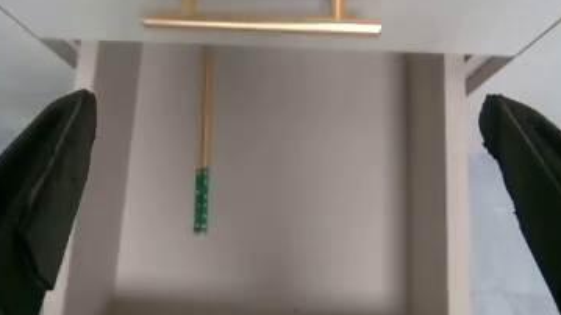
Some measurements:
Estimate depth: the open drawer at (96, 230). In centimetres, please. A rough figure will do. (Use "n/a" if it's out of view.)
48
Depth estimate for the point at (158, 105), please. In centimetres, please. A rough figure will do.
56
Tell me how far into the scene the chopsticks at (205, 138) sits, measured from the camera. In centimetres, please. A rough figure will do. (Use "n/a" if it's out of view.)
56
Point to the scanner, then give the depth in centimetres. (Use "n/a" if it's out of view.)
n/a
